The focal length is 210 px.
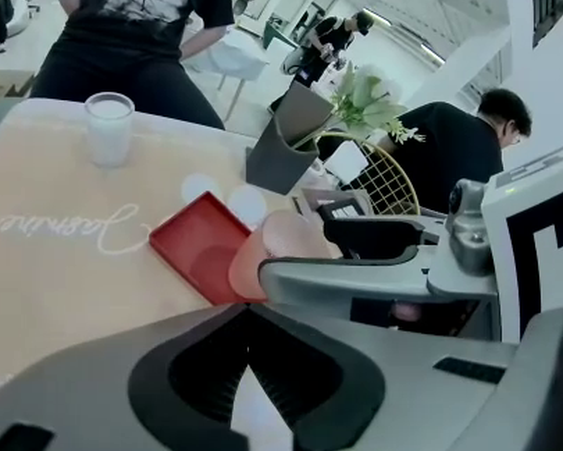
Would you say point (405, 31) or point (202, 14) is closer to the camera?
point (202, 14)

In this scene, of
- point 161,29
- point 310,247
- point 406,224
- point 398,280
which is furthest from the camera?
point 161,29

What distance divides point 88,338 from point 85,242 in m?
0.093

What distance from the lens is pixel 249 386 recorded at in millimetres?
195

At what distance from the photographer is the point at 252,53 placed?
4.450 ft

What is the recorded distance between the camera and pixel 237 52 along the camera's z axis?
128.4 centimetres

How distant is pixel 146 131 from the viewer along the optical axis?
253 millimetres

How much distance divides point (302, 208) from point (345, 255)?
0.357 feet

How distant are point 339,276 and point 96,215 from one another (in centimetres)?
23.6

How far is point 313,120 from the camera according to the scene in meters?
0.313

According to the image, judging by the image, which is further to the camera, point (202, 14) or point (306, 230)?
point (202, 14)

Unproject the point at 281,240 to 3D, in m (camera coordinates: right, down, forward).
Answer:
(0.000, 0.013, 0.187)

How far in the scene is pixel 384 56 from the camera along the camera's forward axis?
392.3 centimetres

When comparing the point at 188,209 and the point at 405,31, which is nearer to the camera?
the point at 188,209

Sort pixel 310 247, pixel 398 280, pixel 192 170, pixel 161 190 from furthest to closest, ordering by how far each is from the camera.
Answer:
pixel 192 170 → pixel 161 190 → pixel 310 247 → pixel 398 280

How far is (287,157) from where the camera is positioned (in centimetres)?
30.9

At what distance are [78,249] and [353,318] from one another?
235 millimetres

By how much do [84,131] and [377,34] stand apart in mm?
6339

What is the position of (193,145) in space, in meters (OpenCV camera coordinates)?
(-0.137, -0.127, 0.297)

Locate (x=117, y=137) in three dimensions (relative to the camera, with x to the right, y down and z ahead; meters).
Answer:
(-0.179, -0.096, 0.174)

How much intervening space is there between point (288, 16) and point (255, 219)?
6.247 metres

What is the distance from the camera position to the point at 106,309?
0.146 meters

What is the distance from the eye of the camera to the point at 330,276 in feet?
0.341
